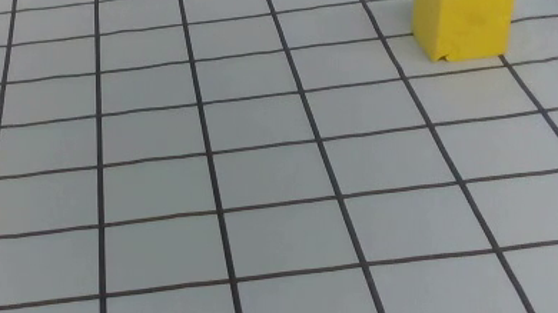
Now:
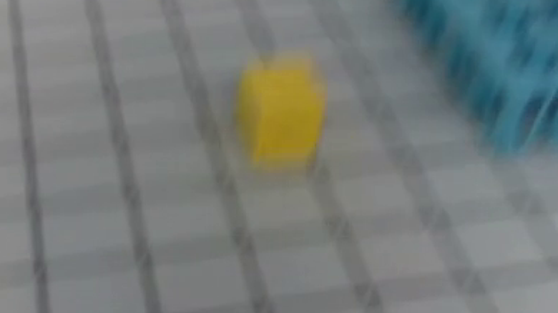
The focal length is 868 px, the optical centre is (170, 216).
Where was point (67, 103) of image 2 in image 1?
[228, 31]
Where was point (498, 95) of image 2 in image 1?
out of view
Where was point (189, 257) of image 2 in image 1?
[368, 149]
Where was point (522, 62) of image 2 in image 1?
out of view
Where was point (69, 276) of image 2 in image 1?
[239, 167]
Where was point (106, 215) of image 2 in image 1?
[275, 116]
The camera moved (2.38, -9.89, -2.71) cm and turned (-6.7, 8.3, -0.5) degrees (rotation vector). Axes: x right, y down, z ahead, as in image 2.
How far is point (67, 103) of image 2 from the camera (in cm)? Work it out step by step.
Same point in image 1: (228, 31)
Lens distortion: small
Without the rotation = (228, 31) rotated by (6.7, -8.3, 0.5) degrees = (104, -79)
Disparity in y = -79 − 103 = -182 px
Pixels from centre = -79 − 216 = -295 px
Depth = (focal length × move down − pixels from centre × move ahead) / disparity = (868 × (-9.89) − (-295) × (-2.71)) / (-182) = (-8584.52 − 799.45) / (-182) = -9383.97 / (-182) = 51.6 cm
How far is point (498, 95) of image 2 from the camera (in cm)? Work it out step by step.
Same point in image 1: out of view, so can't triangulate
Estimated depth ≈ 46.7 cm
